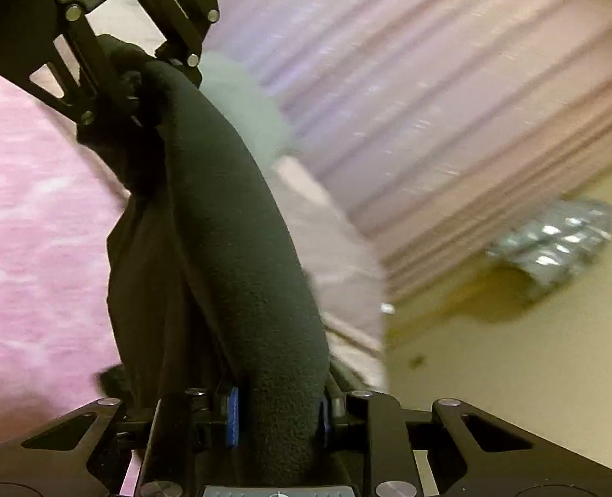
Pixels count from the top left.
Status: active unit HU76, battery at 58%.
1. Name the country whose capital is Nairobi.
Kenya.
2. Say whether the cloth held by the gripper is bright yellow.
No, the cloth is a very dark colour.
3. camera to point (493,89) distance pls
(Unit: m)
It's about 1.65 m away.
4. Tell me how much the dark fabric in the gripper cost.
Can't tell from the photo.
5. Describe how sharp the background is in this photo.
Blurry and out of focus.
6. Compare the depth of the pink striped curtain at (439,69) and the garment at (236,257). Which is farther?
The pink striped curtain is the farther one.
7. In terms of depth, which comes first from the camera: point (436,329) or the point at (242,101)?
Should be the point at (242,101).
8. Estimate the camera's range to point (256,25). (Unit: m)
The camera is 1.73 m from point (256,25).
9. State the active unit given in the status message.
The active unit is HU76.
